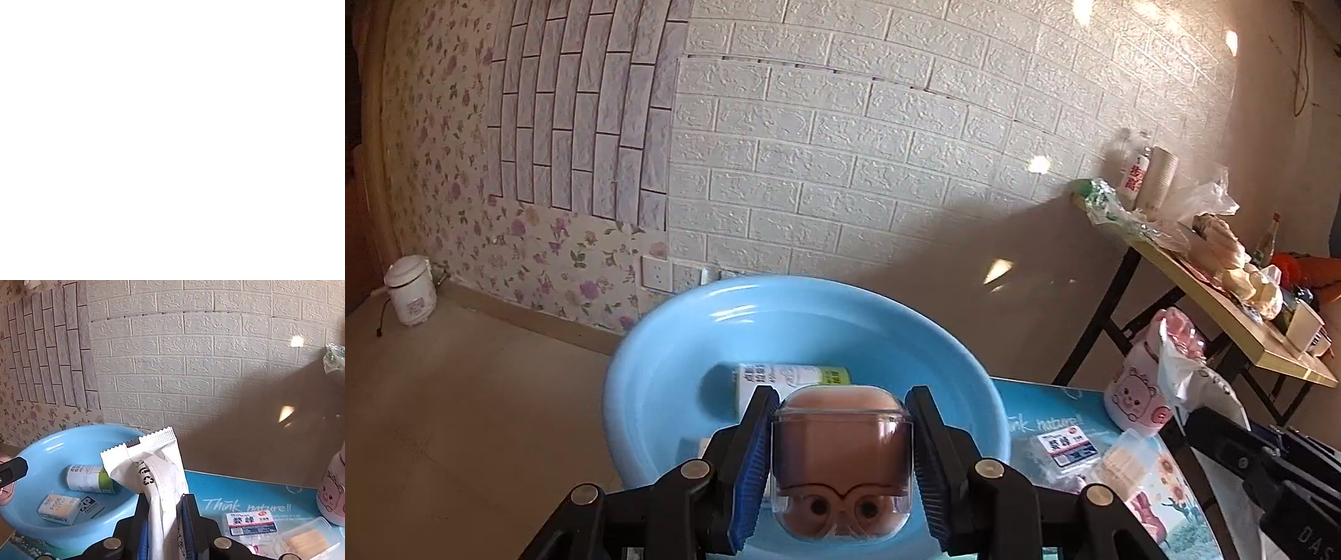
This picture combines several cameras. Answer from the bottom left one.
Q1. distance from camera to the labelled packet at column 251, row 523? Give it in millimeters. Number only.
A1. 278

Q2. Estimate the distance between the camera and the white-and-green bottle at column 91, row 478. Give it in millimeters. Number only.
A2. 350

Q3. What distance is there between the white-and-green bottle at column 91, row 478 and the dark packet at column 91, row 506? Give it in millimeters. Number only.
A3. 47

